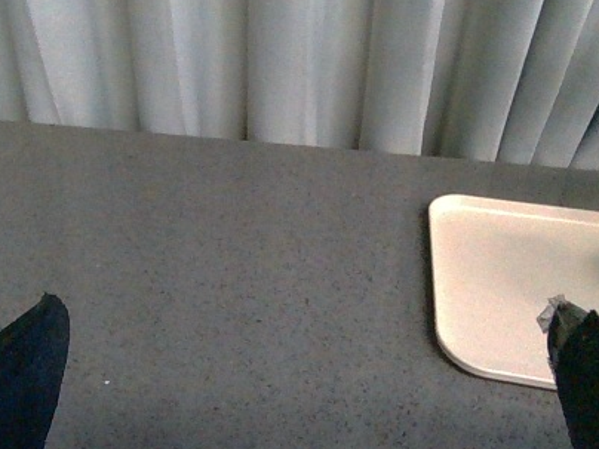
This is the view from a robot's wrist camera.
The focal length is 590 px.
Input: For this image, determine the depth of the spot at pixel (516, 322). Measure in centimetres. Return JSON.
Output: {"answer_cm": 46.1}
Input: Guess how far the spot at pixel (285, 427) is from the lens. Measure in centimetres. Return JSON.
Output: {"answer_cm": 36.7}
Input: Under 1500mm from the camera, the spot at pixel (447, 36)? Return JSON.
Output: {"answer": true}
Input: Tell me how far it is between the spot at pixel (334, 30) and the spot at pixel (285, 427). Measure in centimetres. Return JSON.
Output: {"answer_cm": 42.8}
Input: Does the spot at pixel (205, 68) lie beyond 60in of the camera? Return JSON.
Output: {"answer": false}
